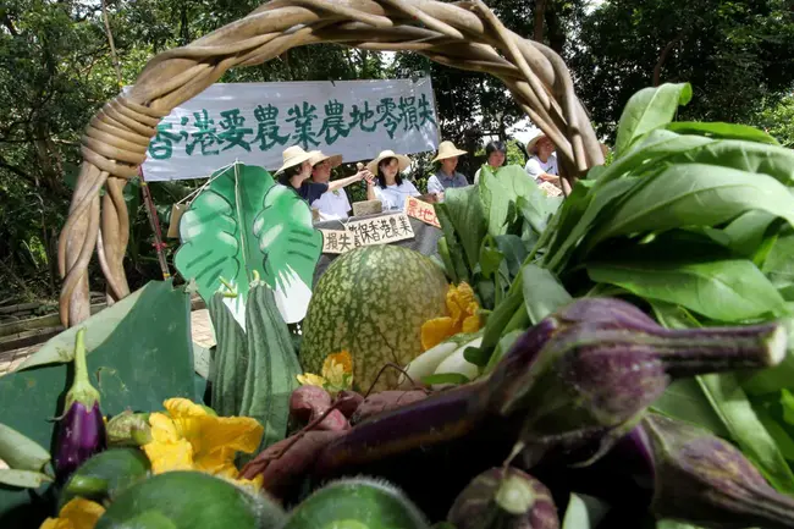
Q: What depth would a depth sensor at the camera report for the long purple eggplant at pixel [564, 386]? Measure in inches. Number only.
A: 18.3
